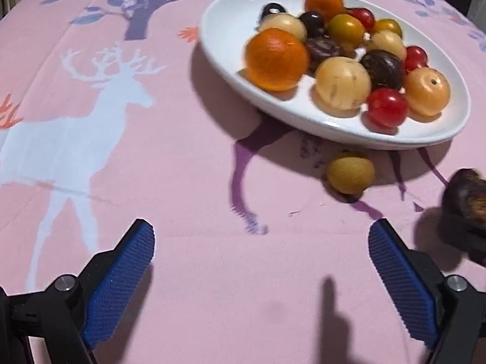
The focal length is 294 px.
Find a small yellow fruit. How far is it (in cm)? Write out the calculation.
Pixel: (351, 172)
Opposite edges: (333, 191), (366, 157)
Apparent span = √((366 − 333)² + (191 − 157)²) = 47 px
Physical span ≈ 2.9 cm
Depth = focal length × physical span ÷ apparent span = 294 × 2.9 ÷ 47 = 18.1 cm
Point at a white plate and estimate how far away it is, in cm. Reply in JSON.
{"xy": [227, 21], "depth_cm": 25.8}
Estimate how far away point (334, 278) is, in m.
0.142
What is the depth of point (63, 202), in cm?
14.4
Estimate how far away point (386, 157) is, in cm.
20.2
